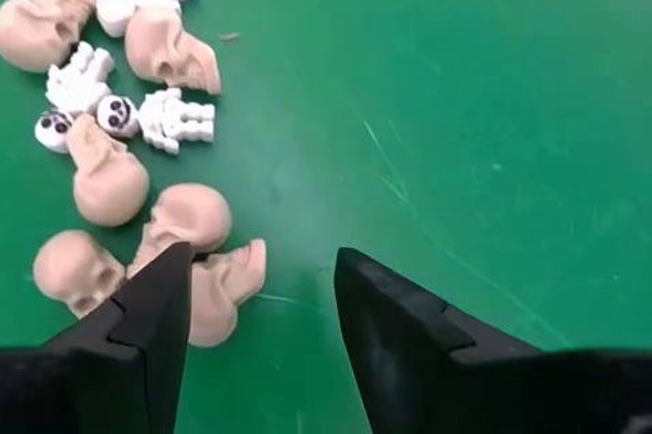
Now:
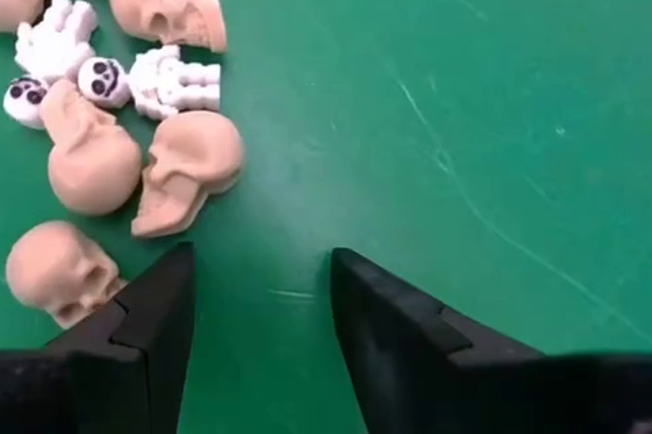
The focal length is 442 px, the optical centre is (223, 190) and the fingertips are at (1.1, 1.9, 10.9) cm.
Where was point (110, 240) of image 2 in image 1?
[119, 248]
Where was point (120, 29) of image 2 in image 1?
[133, 72]
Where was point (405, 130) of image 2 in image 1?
[367, 163]
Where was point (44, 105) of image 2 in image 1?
[69, 135]
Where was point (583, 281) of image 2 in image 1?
[511, 290]
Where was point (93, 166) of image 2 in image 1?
[108, 186]
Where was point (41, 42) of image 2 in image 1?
[67, 82]
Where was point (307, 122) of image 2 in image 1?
[286, 153]
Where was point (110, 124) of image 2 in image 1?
[123, 151]
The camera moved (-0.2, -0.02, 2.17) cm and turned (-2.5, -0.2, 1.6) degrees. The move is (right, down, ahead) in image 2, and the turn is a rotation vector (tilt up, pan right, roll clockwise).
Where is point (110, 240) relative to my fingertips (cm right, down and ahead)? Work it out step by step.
Match in image 1: (119, 248)
Lens distortion: small
Without the rotation = (119, 248) rotated by (2.5, 0.2, -1.6) degrees = (123, 231)
Shift in x = 123 - 110 = 13 px
Pixels from centre = 123 - 223 = -100 px
Depth = (focal length * move right - pixels from centre * move ahead) / shift = (442 * (-0.2) - (-100) * 2.17) / 13 = (-88.4 - (-217)) / 13 = 128.6 / 13 = 9.9 cm
Right of the camera = (x - centre x) * depth / focal length = (110 - 223) * 9.9 / 442 = -2.5 cm
Down from the camera = (y - centre y) * depth / focal length = (240 - 190) * 9.9 / 442 = 1.1 cm
Offset = (right, down, depth) - fingertips = (-2.5, 1.1, 9.9) - (1.1, 1.9, 10.9) = (-3.6, -0.8, -1.0) cm
Is that point where the fingertips would close? maybe
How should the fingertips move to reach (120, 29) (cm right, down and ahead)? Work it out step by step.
Match in image 1: (133, 72)
Lens distortion: small
Without the rotation = (133, 72) rotated by (2.5, 0.2, -1.6) degrees = (130, 54)
Shift in y = 54 - 29 = 25 px
Pixels from centre = 54 - 190 = -136 px
Depth = (focal length * move down - pixels from centre * move ahead) / shift = (442 * (-0.02) - (-136) * 2.17) / 25 = (-8.84 - (-295.12)) / 25 = 286.28 / 25 = 11.5 cm
Right of the camera = (x - centre x) * depth / focal length = (120 - 223) * 11.5 / 442 = -2.7 cm
Down from the camera = (y - centre y) * depth / focal length = (29 - 190) * 11.5 / 442 = -4.2 cm
Offset = (right, down, depth) - fingertips = (-2.7, -4.2, 11.5) - (1.1, 1.9, 10.9) = (-3.8, -6.1, 0.6) cm
Is that point where the fingertips would close? no
